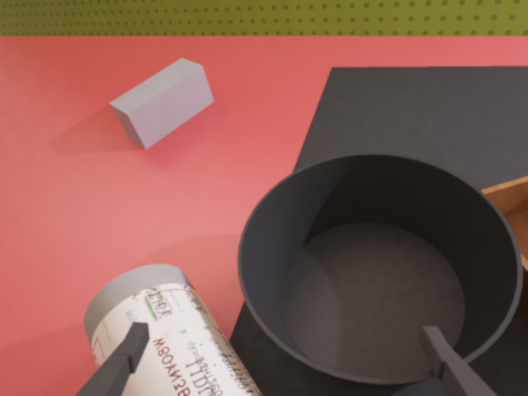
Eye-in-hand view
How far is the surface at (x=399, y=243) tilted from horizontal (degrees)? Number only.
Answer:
0
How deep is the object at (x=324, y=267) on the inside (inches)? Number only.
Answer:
2
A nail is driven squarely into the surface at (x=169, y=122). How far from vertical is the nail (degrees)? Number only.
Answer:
90
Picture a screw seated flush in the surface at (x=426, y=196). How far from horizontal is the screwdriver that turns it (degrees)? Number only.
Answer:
15
